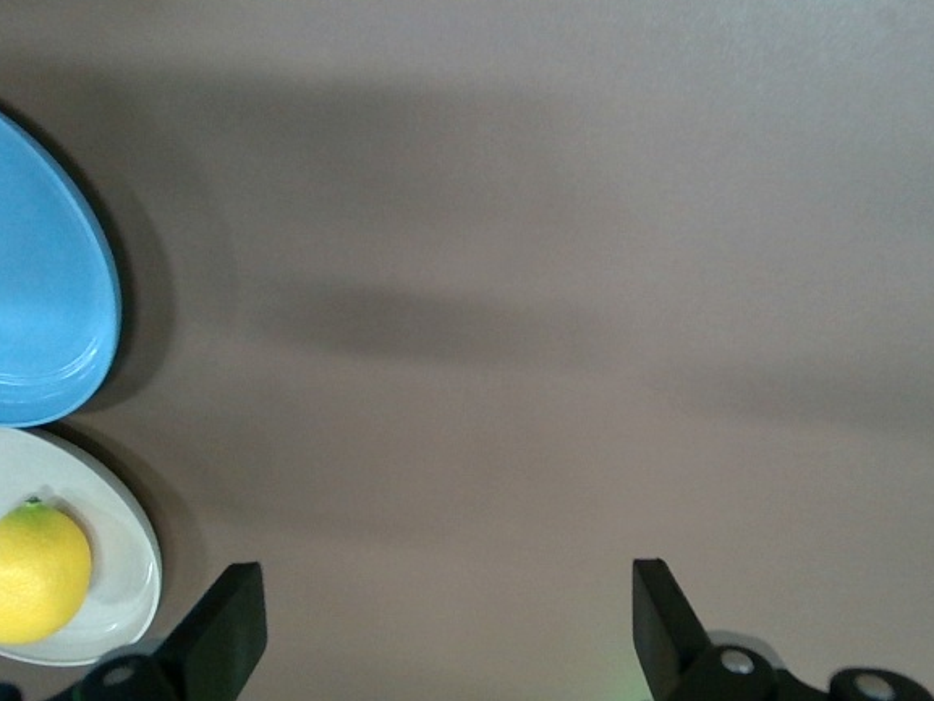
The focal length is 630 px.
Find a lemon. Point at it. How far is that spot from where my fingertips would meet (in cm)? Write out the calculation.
Where the fingertips would meet: pixel (449, 569), depth: about 16.4 cm
Lemon: pixel (26, 573), depth: about 37.4 cm
Ahead = object depth - fingertip depth = 37.4 - 16.4 = 21.0 cm
Right of the fingertips: about -26.9 cm
Down from the fingertips: about 8.1 cm
Distance = sqrt(ahead^2 + right^2 + down^2) = sqrt(21.0^2 + (-26.9)^2 + 8.1^2) = 35.1 cm
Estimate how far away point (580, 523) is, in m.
0.375
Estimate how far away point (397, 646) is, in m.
0.442
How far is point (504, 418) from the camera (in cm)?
35.1
